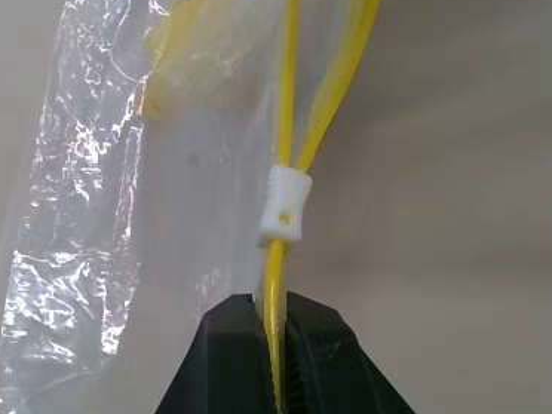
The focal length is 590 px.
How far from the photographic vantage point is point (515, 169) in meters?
0.119

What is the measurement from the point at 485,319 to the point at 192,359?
0.060 meters

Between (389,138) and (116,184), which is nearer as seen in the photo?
(389,138)

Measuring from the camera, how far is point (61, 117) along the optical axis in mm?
214

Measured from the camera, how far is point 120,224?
0.180 metres

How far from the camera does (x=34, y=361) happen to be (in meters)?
0.172

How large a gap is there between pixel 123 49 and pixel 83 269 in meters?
0.084

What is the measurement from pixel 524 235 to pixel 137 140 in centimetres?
12.4

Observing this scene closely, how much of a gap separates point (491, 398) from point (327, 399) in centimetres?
4.8

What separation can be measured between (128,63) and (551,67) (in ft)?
0.451

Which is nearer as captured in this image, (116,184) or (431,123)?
(431,123)

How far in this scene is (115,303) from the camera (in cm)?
16.7

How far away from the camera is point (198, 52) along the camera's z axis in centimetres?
18.8

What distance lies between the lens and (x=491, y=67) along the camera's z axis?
0.130m

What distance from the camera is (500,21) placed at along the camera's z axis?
134 mm

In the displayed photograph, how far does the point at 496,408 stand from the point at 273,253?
0.048m

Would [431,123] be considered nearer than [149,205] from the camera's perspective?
Yes

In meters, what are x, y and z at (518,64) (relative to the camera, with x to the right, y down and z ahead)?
(0.049, -0.028, 0.128)

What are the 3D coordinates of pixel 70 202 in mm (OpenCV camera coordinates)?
(-70, -2, 194)

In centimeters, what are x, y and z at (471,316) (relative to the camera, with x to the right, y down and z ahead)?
(3.6, 2.0, 11.0)

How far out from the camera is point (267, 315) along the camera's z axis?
0.278 ft
